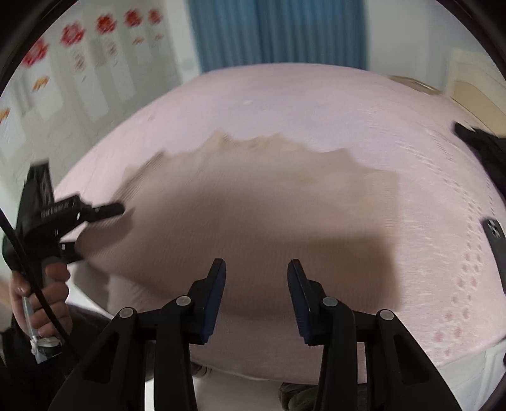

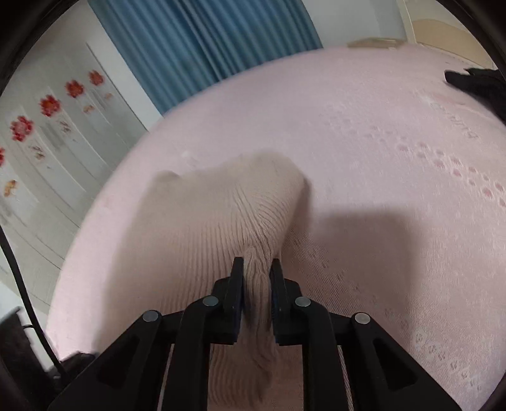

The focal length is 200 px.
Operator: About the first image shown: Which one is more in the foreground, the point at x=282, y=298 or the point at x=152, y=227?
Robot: The point at x=282, y=298 is nearer.
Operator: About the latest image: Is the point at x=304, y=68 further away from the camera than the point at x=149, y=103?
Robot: No
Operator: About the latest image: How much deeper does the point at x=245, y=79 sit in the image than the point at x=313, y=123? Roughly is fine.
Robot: The point at x=245, y=79 is 20 inches farther back.
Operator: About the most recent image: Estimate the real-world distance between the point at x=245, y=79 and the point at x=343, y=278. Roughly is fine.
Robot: About 39 inches, straight-line.
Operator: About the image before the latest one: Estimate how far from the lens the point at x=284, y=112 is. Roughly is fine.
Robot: Its depth is about 15 inches.
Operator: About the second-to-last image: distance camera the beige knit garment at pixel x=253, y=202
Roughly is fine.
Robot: Close to 8 inches.
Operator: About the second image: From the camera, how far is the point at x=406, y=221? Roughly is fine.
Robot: The point at x=406, y=221 sits about 5 inches away.
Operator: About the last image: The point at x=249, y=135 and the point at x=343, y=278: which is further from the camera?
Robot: The point at x=249, y=135 is the farther one.
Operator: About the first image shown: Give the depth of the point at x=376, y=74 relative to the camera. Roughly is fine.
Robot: Close to 37 inches.
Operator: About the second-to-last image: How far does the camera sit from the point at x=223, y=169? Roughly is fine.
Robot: Maybe 10 inches.
